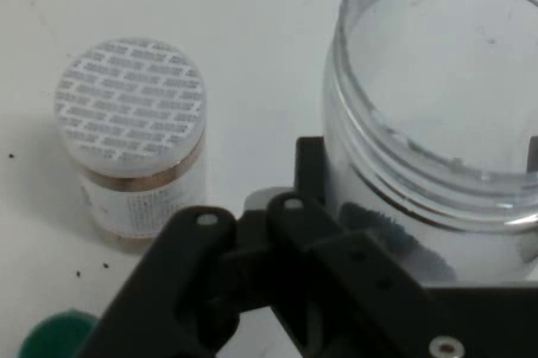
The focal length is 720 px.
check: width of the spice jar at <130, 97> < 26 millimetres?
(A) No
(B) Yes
(A)
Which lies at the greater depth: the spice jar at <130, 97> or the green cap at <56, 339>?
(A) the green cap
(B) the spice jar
(B)
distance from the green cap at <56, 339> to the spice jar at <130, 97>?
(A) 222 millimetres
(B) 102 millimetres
(B)
